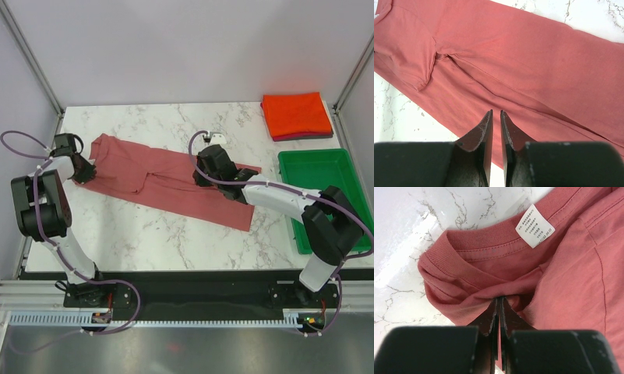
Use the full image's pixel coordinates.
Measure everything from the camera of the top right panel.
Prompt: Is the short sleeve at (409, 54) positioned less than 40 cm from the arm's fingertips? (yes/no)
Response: yes

